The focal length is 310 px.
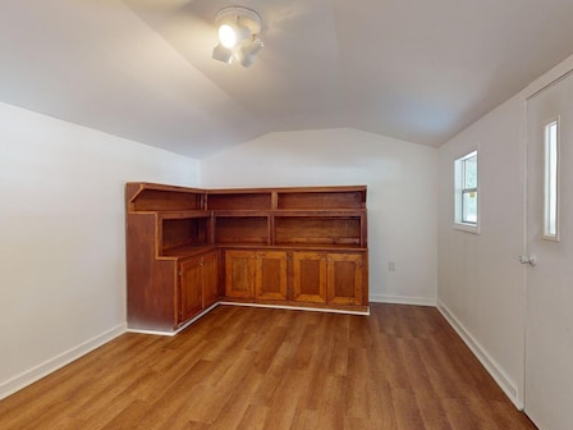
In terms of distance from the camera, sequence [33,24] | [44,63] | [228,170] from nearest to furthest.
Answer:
[33,24]
[44,63]
[228,170]

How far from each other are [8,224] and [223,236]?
2776 millimetres

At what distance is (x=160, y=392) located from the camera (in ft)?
7.66

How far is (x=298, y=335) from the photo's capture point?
3.32 metres

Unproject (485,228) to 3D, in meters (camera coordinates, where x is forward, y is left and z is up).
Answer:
(2.77, -1.75, -0.12)

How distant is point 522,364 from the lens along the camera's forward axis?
2162mm

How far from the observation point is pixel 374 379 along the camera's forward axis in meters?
2.52

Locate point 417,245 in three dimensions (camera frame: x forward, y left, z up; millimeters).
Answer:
(4425, -1844, -419)

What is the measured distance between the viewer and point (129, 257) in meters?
3.44

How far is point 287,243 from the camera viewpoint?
4.53 metres

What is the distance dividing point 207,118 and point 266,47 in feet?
5.32

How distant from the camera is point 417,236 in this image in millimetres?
4415

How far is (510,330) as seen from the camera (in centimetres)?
233

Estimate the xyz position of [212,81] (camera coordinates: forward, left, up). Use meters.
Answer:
(2.73, 0.65, 1.18)

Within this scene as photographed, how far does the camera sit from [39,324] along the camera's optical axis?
100 inches

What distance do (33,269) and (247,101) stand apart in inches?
95.2

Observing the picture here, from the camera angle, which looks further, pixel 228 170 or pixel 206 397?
pixel 228 170

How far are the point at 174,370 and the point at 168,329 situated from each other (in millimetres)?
802

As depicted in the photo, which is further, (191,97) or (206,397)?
(191,97)

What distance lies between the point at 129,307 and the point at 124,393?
4.23 ft

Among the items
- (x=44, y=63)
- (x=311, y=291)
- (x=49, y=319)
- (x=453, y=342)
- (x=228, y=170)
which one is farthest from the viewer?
(x=228, y=170)

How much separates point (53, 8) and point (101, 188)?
1.88 m

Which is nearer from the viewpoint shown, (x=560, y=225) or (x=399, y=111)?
(x=560, y=225)
